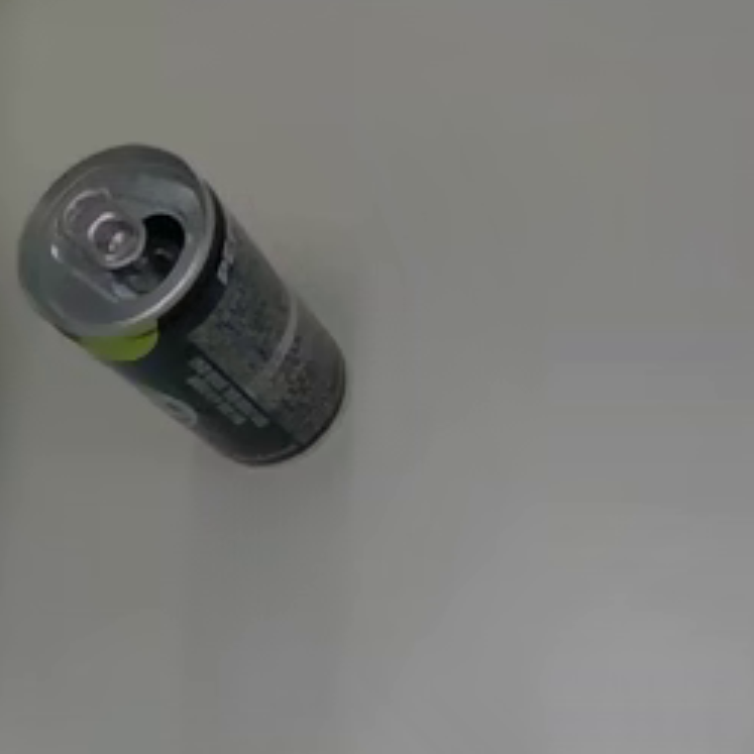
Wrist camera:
the can at (143,261) camera distance ... 0.291 m.
breadth of the can at (143,261) ... 0.047 m.
